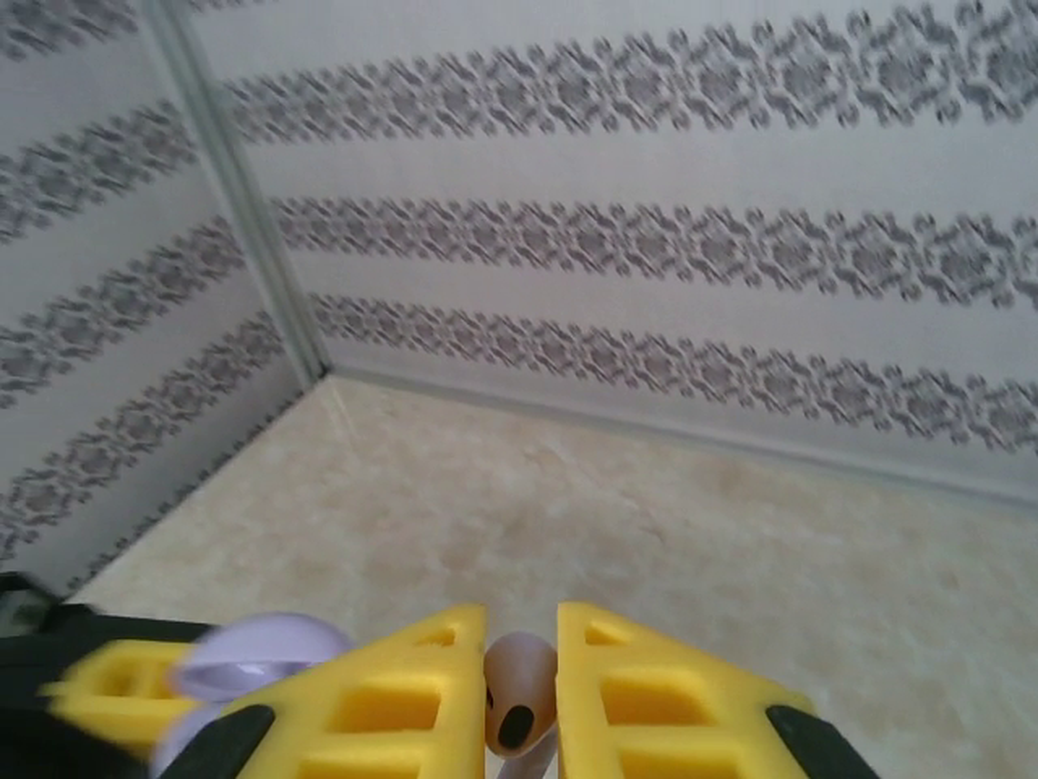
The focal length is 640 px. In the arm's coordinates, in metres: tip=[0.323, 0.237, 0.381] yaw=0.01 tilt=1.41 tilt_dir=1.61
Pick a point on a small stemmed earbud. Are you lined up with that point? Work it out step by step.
Small stemmed earbud: at (519, 690)
Where the gripper would land if lowered vertically: (523, 637)
Offset right in the picture ~ 0.000 m
Offset up in the picture ~ -0.011 m
Picture right, in the arm's axes = (cos(yaw), sin(yaw)) = (cos(0.01), sin(0.01)) = (1.000, 0.010)
Picture up, in the arm's axes = (-sin(yaw), cos(yaw)) = (-0.010, 1.000)
Move = offset right * picture right + offset up * picture up = 0.000 * (1.000, 0.010) + (-0.011) * (-0.010, 1.000) = (0.000, -0.011) m
Goal = tip + move = (0.323, 0.237) + (0.000, -0.011) = (0.323, 0.226) m
Distance to move = sqrt(0.000**2 + (-0.011)**2) = 0.011 m
Lined up (within 0.02 m)? 0.011 < 0.02, so yes
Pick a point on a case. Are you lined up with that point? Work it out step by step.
Case: at (245, 666)
Where the gripper would land if lowered vertically: (523, 637)
Offset right in the picture ~ -0.077 m
Offset up in the picture ~ 0.032 m, ignoring height (the point only appears below the landing spot because of the viewpoint)
Picture right, in the arm's axes = (cos(yaw), sin(yaw)) = (cos(0.01), sin(0.01)) = (1.000, 0.010)
Picture up, in the arm's axes = (-sin(yaw), cos(yaw)) = (-0.010, 1.000)
Move = offset right * picture right + offset up * picture up = -0.077 * (1.000, 0.010) + 0.032 * (-0.010, 1.000) = (-0.077, 0.031) m
Goal = tip + move = (0.323, 0.237) + (-0.077, 0.031) = (0.246, 0.268) m
Distance to move = sqrt((-0.077)**2 + 0.031**2) = 0.083 m
Lined up (within 0.02 m)? 0.083 >= 0.02, so no
